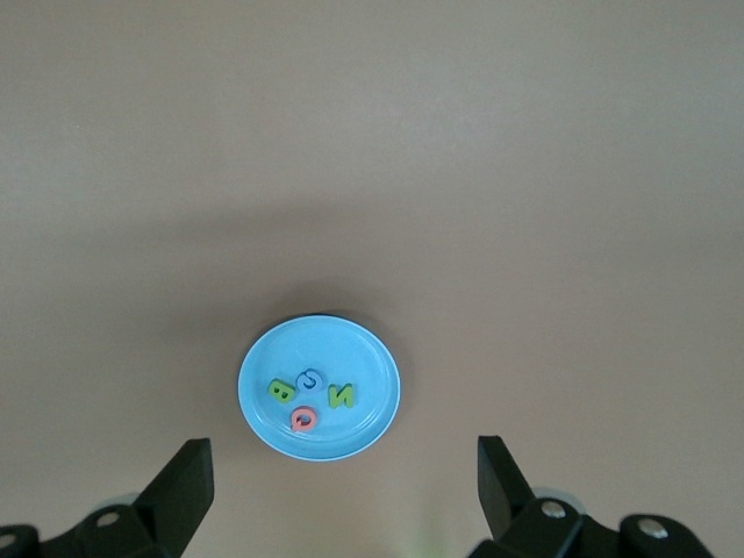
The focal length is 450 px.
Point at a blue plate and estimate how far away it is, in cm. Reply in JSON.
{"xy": [319, 380], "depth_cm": 56.3}
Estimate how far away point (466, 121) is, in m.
0.501
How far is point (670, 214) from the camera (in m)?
0.536
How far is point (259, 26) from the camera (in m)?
0.468
